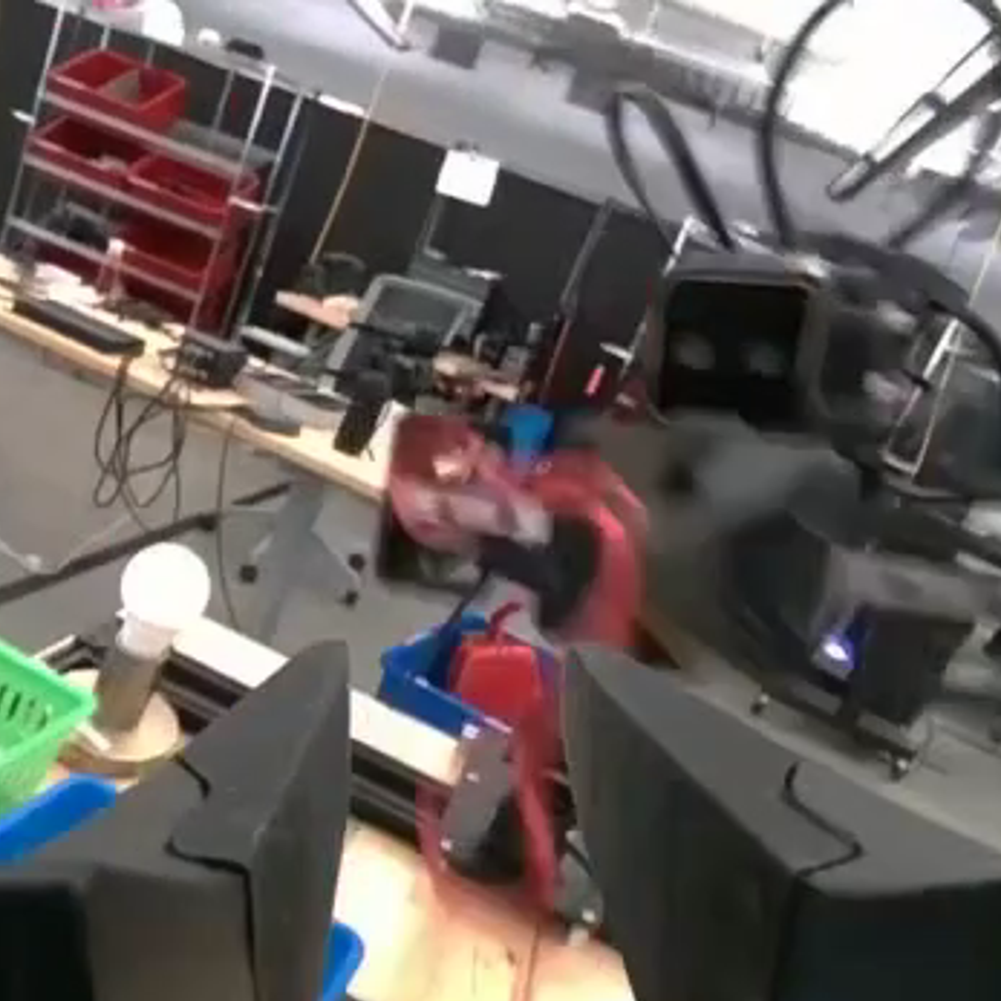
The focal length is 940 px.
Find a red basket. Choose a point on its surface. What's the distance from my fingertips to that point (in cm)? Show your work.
Where the fingertips would meet: pixel (463, 691), depth: about 11.0 cm
Red basket: pixel (111, 82), depth: about 469.9 cm
Ahead = object depth - fingertip depth = 469.9 - 11.0 = 458.9 cm
Right of the fingertips: about -135.7 cm
Down from the fingertips: about -227.4 cm
Total distance = sqrt(ahead^2 + right^2 + down^2) = sqrt(458.9^2 + (-135.7)^2 + (-227.4)^2) = 529.8 cm
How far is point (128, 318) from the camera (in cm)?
237.4
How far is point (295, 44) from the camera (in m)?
4.634
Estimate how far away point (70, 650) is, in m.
0.722
